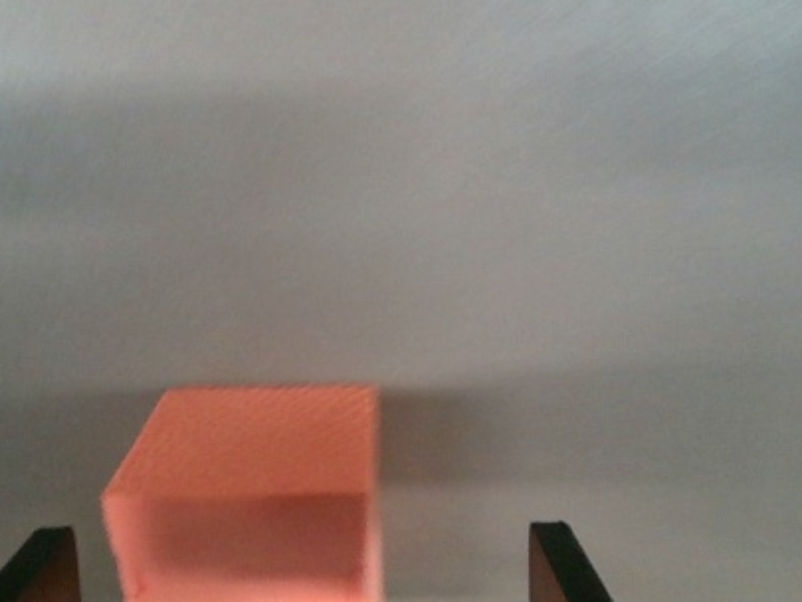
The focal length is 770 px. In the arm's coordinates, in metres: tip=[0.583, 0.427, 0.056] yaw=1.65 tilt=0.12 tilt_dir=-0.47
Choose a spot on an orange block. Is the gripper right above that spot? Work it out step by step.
Orange block: pixel (242, 496)
Where the gripper would land: (305, 533)
Gap right in the image ~ -0.013 m
Gap up in the image ~ 0.009 m
Image right, in the arm's axes = (cos(yaw), sin(yaw)) = (cos(1.65), sin(1.65)) = (-0.079, 0.997)
Image up, in the arm's axes = (-sin(yaw), cos(yaw)) = (-0.997, -0.079)
Move = gap right * image right + gap up * image up = -0.013 * (-0.079, 0.997) + 0.009 * (-0.997, -0.079) = (-0.008, -0.014) m
New position = tip + move = (0.583, 0.427) + (-0.008, -0.014) = (0.575, 0.413) m
Length of the move = sqrt((-0.008)**2 + (-0.014)**2) = 0.016 m
Lined up (within 0.02 m)? 0.016 < 0.02, so yes
